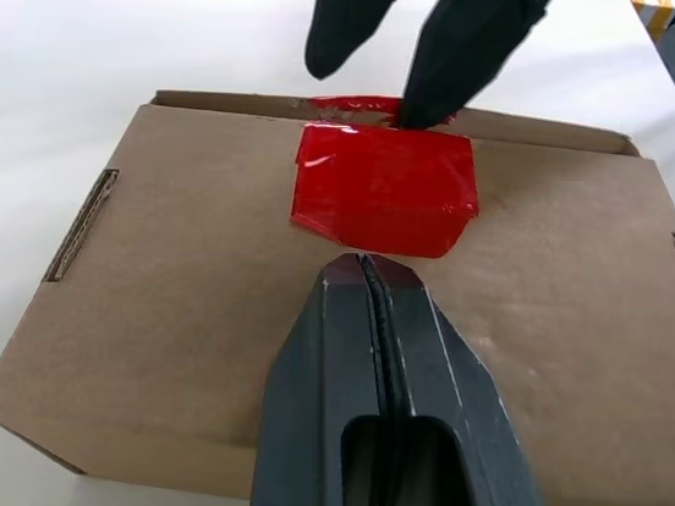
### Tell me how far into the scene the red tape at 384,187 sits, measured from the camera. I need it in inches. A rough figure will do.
4 inches

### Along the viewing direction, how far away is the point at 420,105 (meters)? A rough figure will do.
0.13 meters

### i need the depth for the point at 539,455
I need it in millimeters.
85 millimeters

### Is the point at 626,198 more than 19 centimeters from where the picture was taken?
nope

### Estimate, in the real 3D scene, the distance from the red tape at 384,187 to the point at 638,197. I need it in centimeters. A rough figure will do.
7 centimeters

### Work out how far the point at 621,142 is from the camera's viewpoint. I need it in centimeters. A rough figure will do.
15 centimeters

